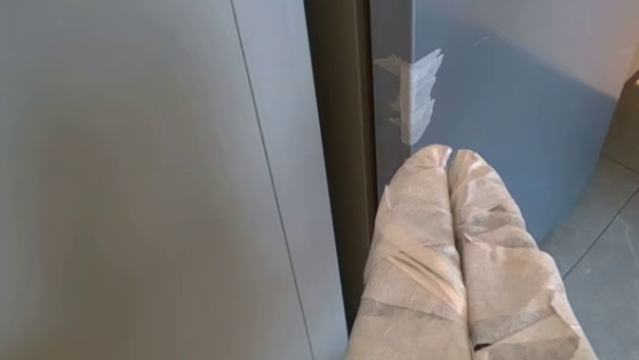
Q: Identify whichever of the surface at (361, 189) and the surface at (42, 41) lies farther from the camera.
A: the surface at (361, 189)
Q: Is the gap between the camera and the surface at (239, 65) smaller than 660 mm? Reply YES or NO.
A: YES
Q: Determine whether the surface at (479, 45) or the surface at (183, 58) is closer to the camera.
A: the surface at (183, 58)
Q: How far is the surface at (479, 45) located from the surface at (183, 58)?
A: 280 mm
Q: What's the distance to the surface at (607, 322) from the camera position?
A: 1070 mm
